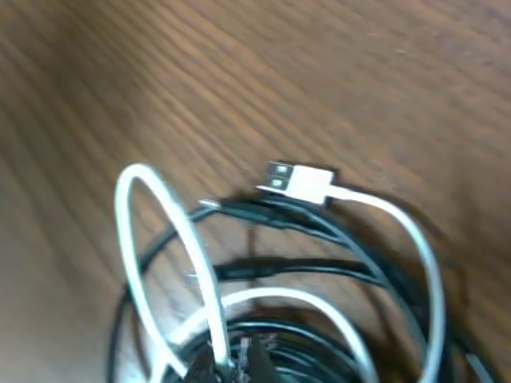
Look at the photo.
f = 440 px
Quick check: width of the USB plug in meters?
~0.013 m
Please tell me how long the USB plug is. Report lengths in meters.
~0.026 m
